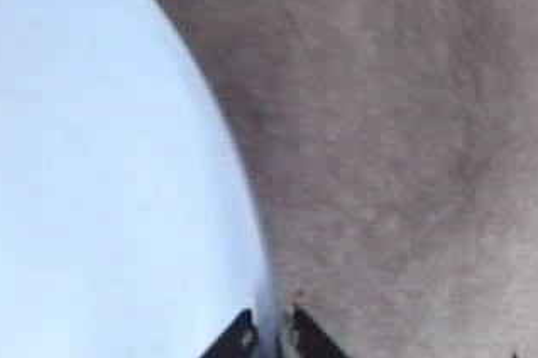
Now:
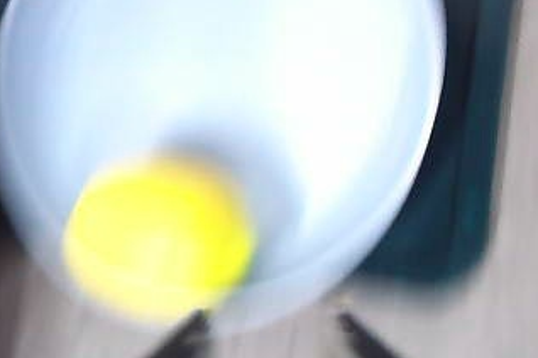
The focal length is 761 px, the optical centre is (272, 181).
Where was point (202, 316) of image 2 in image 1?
on the gripper
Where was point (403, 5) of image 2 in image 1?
out of view
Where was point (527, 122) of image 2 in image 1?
out of view
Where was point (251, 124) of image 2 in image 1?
out of view
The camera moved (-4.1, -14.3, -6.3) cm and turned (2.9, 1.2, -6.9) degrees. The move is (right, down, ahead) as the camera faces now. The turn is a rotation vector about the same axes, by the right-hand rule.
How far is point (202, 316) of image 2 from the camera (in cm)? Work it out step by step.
Same point in image 1: it moves with the camera, so can't triangulate
Estimated depth ~ 12.8 cm
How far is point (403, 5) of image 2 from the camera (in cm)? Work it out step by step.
Same point in image 1: out of view, so can't triangulate
Estimated depth ~ 27.9 cm
